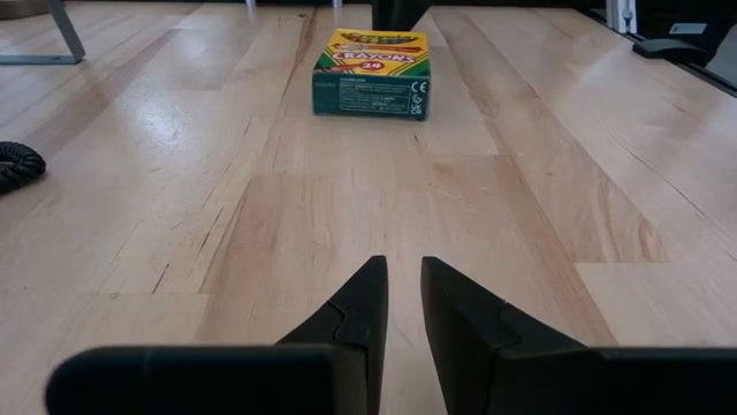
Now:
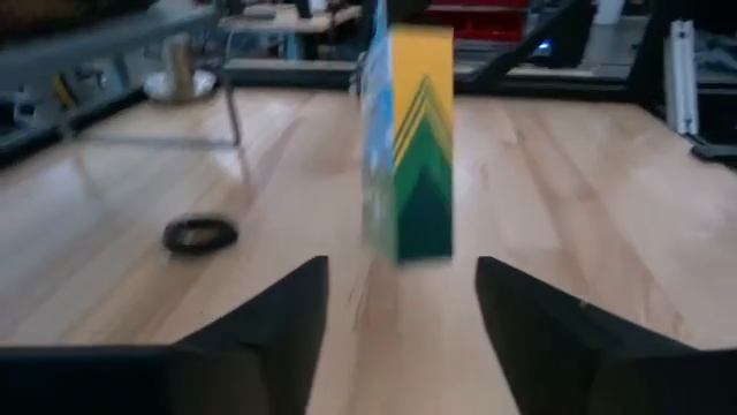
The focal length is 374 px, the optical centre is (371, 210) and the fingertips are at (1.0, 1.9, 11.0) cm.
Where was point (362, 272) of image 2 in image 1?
[228, 203]
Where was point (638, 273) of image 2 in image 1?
[592, 176]
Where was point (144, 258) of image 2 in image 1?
out of view
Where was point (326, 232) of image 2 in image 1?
[185, 156]
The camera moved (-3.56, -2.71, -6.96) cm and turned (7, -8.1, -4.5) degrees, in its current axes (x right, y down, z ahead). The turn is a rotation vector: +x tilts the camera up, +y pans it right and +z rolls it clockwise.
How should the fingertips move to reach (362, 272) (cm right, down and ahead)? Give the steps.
Same point in image 1: (228, 203)
Lens distortion: small
Corrected for the turn = (228, 203) rotated by (-7, 8.1, 4.5) degrees = (285, 239)
Parallax in x = 285 - 362 = -77 px
Pixels from centre = 285 - 371 = -86 px
Depth = (focal length · move right - pixels from centre · move ahead) / parallax = (374 · (-3.56) - (-86) · (-6.96)) / (-77) = (-1331.44 - 598.56) / (-77) = -1930 / (-77) = 25.1 cm
Right of the camera = (x - centre x) · depth / focal length = (362 - 371) · 25.1 / 374 = -0.6 cm
Down from the camera = (y - centre y) · depth / focal length = (272 - 210) · 25.1 / 374 = 4.2 cm
From the fingertips = (right, down, depth) - fingertips = (-0.6, 4.2, 25.1) - (1.0, 1.9, 11.0) = (-1.6, 2.3, 14.1) cm
Would closing now pinch that exact spot? no
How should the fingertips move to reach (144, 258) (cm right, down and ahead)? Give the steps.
Same point in image 1: out of view, so can't triangulate
Depth by eye ≈ 26.1 cm
Right of the camera ≈ -16.0 cm
Down from the camera ≈ 3.4 cm
From the fingertips = (right, down, depth) - fingertips = (-16.0, 3.4, 26.1) - (1.0, 1.9, 11.0) = (-17.0, 1.5, 15.1) cm
Would closing now pinch that exact spot? no
